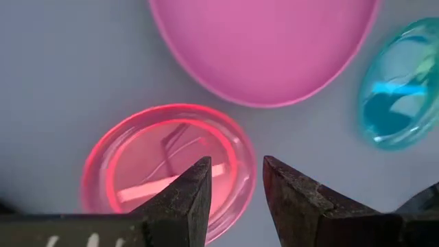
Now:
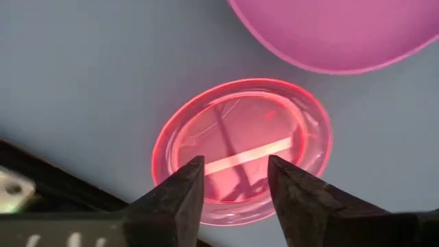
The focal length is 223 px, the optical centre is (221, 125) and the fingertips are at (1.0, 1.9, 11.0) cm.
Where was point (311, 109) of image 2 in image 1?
[237, 138]
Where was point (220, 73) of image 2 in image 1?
[160, 98]
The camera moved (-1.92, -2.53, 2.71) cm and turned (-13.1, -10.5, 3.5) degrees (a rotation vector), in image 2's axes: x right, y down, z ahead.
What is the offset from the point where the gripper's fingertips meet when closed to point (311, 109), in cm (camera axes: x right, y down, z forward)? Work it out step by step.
Match in image 1: (237, 138)
Lens distortion: small
Corrected for the turn = (237, 138) rotated by (13.1, 10.5, -3.5) degrees = (279, 84)
Parallax in x = 279 − 311 = -32 px
Pixels from centre = 279 − 221 = 58 px
Depth = (focal length × move right − pixels from centre × move ahead) ÷ parallax = (223 × (-1.92) − 58 × 2.71) ÷ (-32) = (-428.16 − 157.18) ÷ (-32) = -585.34 ÷ (-32) = 18.3 cm
Right of the camera = (x − centre x) × depth ÷ focal length = (311 − 221) × 18.3 ÷ 223 = 7.4 cm
Down from the camera = (y − centre y) × depth ÷ focal length = (109 − 125) × 18.3 ÷ 223 = -1.3 cm
From the fingertips = (right, down, depth) − fingertips = (7.4, -1.3, 18.3) − (1.0, 1.9, 11.0) = (6.4, -3.2, 7.3) cm
If I closed now, would that point be between the fingertips? no
